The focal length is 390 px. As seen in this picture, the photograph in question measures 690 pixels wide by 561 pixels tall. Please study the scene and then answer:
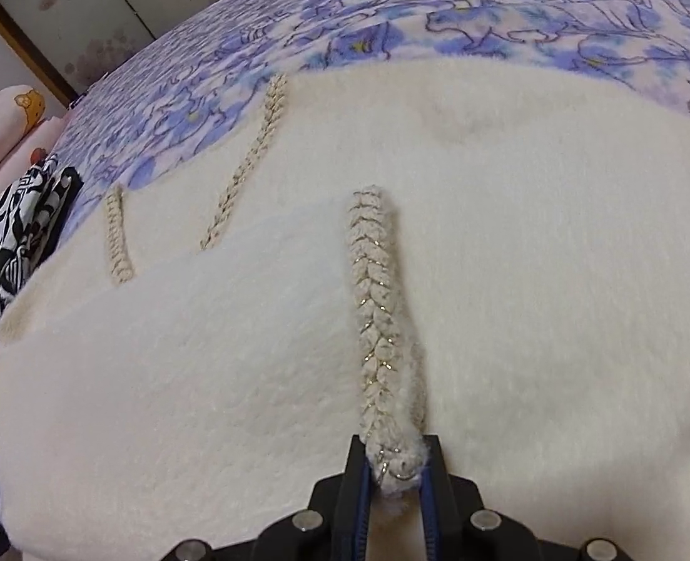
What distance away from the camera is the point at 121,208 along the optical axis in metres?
0.298

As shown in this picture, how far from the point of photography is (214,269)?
200 mm

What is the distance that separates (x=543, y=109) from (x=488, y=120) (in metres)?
0.032

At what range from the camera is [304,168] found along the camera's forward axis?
0.213 meters

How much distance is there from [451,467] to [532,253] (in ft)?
0.284

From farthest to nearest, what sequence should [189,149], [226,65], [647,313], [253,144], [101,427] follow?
[226,65] → [189,149] → [253,144] → [101,427] → [647,313]

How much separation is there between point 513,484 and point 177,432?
14.7 centimetres

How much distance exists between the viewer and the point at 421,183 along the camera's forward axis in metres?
0.176

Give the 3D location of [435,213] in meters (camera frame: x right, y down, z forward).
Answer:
(0.039, -0.030, 0.164)

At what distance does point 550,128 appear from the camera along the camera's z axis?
0.164 m

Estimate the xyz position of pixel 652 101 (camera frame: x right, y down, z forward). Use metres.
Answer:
(0.174, -0.119, 0.155)

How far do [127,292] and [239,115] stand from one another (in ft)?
0.550

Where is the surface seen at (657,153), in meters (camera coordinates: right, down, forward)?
(0.147, -0.071, 0.134)

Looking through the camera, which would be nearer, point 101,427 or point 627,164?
point 627,164

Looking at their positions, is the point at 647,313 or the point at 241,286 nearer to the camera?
the point at 647,313

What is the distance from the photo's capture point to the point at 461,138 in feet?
0.596

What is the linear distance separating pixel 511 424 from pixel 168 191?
27.8 cm

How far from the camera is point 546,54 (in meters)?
0.215

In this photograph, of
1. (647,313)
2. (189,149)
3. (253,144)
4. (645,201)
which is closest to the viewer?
(647,313)

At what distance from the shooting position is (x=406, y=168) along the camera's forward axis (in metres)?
0.185

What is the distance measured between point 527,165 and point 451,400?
0.113m

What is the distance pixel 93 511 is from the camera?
6.23 inches

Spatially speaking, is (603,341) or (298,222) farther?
(298,222)
